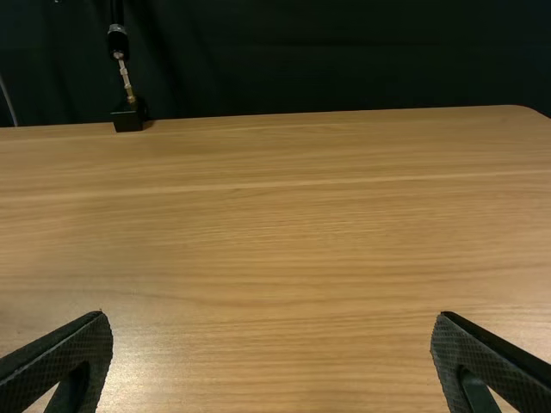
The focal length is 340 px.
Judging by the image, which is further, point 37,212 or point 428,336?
point 37,212

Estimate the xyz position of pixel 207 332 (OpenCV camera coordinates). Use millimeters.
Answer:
(-47, 96, 255)

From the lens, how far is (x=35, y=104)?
716 mm

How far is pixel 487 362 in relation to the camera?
0.07 meters

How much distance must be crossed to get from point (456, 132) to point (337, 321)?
1.338 ft

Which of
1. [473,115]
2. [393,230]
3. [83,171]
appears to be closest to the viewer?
[393,230]

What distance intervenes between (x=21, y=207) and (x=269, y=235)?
30.8 cm

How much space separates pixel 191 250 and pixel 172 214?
6.8cm

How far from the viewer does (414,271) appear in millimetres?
295

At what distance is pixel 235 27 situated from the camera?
62.0 centimetres

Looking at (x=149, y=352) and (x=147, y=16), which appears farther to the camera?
(x=147, y=16)

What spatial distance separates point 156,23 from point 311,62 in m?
0.30

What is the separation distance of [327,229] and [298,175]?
0.358 feet

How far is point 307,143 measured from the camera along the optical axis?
504 millimetres

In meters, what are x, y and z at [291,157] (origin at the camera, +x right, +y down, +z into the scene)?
(0.030, -0.070, 0.470)

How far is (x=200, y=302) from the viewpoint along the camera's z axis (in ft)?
0.91

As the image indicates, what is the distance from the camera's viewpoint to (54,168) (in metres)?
0.47

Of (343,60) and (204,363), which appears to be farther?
(343,60)

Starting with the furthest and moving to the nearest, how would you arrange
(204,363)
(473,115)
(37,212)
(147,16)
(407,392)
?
(147,16)
(473,115)
(37,212)
(204,363)
(407,392)

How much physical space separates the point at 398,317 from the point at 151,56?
647mm

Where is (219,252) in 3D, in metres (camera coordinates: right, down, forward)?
(-0.049, 0.043, 0.325)

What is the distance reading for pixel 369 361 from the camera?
9.11 inches

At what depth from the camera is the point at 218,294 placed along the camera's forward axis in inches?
11.18
